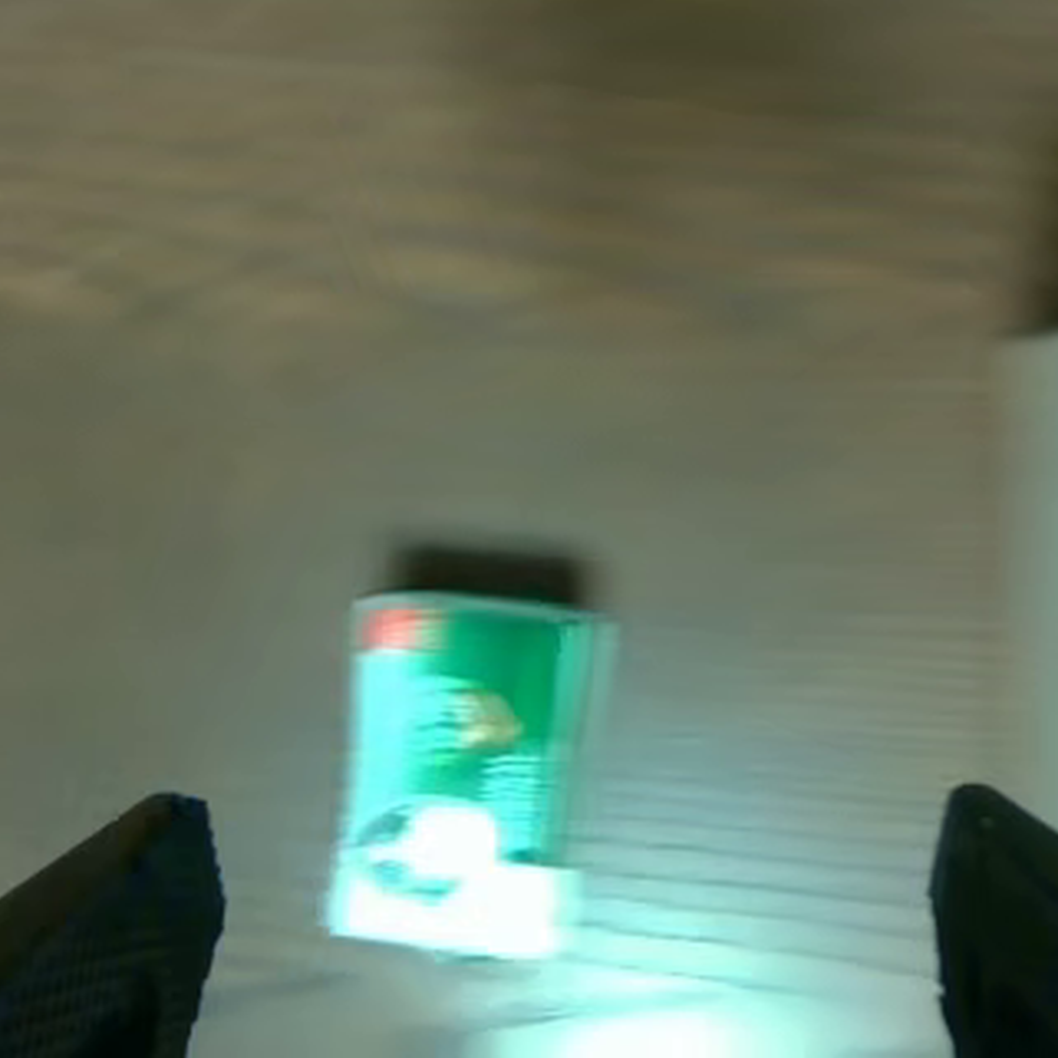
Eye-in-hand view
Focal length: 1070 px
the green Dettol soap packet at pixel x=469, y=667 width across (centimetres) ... 5
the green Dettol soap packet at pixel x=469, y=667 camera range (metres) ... 0.26
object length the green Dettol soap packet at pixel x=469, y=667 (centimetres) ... 9
